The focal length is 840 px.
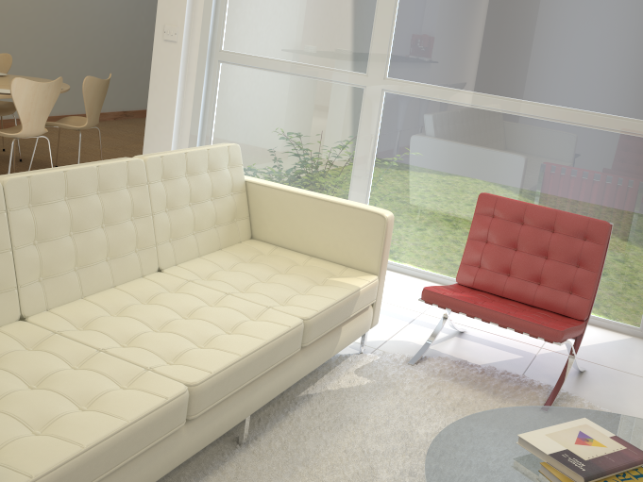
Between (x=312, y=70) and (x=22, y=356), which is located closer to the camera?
(x=22, y=356)

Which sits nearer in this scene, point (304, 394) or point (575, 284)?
point (304, 394)

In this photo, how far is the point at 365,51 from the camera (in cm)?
549

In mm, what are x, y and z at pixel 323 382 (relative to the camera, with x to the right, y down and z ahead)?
(8, 635, 3850)

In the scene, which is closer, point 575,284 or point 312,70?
point 575,284

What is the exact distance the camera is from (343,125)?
566cm

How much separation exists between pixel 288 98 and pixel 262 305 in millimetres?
2675

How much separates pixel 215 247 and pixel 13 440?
1881 millimetres

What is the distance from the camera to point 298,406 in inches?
142

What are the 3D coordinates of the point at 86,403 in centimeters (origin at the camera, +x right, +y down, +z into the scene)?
(-69, 47, 250)

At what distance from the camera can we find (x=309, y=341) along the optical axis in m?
3.43

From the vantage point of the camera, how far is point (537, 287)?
4.27 meters

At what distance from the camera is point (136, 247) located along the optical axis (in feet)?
11.6

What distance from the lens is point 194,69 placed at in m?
6.02

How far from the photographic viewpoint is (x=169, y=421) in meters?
2.59

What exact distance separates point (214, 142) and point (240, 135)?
9.0 inches

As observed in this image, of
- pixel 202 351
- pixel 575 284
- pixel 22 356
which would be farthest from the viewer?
pixel 575 284

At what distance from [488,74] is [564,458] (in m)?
3.14

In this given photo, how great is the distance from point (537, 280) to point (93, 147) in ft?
17.9

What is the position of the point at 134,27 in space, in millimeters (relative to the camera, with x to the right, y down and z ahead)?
(-2317, -2638, 10152)

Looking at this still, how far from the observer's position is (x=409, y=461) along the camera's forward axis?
3.28m

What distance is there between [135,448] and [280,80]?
377 cm

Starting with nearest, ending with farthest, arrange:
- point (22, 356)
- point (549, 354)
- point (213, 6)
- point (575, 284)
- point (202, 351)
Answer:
1. point (22, 356)
2. point (202, 351)
3. point (575, 284)
4. point (549, 354)
5. point (213, 6)
